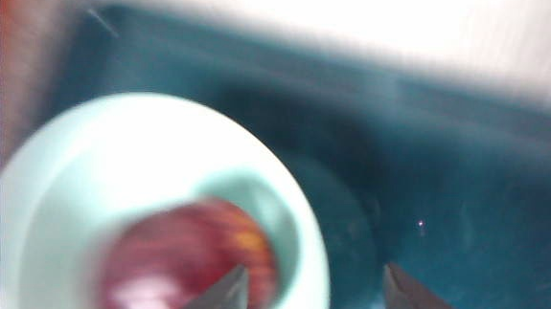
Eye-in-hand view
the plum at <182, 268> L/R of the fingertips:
left
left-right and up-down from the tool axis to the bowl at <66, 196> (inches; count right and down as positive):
(-3.9, -0.1)
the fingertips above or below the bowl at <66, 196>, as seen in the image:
below
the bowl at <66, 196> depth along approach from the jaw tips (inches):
2.1
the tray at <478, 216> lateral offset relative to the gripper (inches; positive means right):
2.7
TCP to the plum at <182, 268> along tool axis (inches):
0.9
